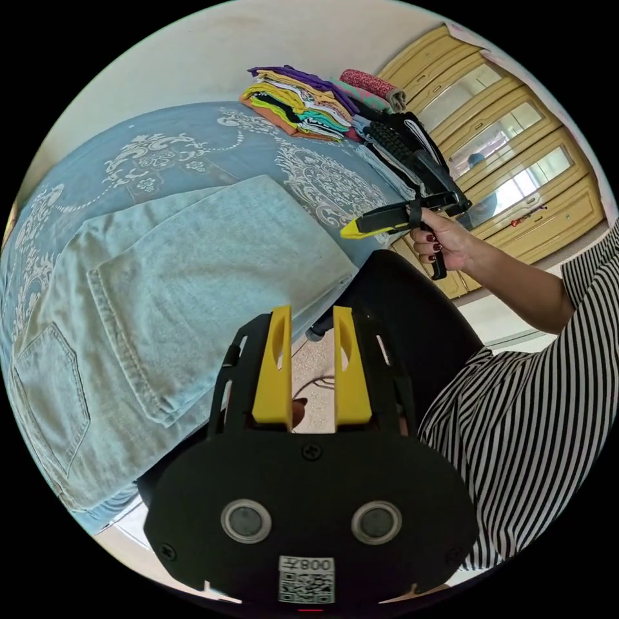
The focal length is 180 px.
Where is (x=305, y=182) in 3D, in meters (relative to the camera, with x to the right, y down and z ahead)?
(-0.018, -0.374, 0.434)

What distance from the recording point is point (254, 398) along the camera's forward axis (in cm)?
6.8

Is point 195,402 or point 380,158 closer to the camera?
point 195,402

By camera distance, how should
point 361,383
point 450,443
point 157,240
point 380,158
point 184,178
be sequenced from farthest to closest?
1. point 380,158
2. point 184,178
3. point 157,240
4. point 450,443
5. point 361,383

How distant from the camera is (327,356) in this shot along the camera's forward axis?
3.424 ft

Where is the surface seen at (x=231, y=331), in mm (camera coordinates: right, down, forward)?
(-105, 21, 226)

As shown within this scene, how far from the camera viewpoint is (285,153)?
17.67 inches

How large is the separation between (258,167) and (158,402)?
21.52 inches

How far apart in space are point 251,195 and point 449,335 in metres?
0.502

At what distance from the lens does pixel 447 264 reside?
0.224 m

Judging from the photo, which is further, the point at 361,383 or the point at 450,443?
the point at 450,443

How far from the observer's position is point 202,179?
29.3cm

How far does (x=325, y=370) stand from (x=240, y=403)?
99.7cm

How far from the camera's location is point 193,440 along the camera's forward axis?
166mm

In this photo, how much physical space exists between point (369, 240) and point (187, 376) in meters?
0.495

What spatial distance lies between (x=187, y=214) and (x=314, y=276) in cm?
26.1

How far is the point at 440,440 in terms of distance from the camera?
0.620 feet

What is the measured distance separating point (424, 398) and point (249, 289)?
0.368 metres

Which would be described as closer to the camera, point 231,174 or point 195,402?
point 195,402

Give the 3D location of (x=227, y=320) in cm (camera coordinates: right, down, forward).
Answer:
(-11.2, 0.7, 22.9)

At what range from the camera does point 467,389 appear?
21.2 cm

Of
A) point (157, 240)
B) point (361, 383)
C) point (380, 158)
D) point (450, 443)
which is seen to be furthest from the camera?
point (380, 158)

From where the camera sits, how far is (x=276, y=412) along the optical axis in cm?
6.4
